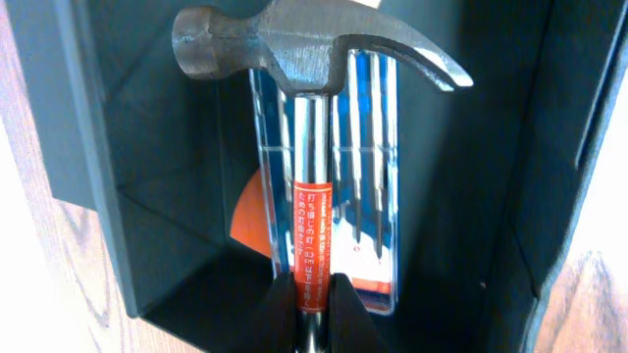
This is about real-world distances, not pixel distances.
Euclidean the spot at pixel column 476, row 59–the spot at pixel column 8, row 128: 18 inches.
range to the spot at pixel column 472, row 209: 6 inches.
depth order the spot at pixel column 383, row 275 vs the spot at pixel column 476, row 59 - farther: The spot at pixel column 383, row 275.
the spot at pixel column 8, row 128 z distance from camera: 14 inches.
